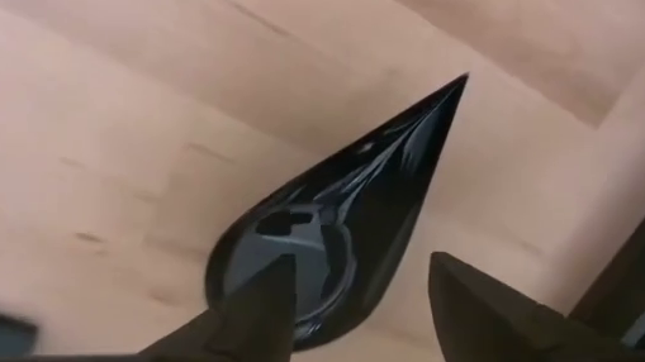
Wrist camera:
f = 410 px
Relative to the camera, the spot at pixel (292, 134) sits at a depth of 11.4 centimeters.
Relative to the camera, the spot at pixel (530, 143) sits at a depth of 12.2 centimeters.
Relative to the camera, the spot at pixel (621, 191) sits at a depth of 12.9 centimeters.
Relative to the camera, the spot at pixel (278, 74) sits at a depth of 10.9 centimeters.
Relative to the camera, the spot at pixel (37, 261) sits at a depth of 11.8 centimeters.
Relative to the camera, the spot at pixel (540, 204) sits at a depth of 12.8 centimeters.
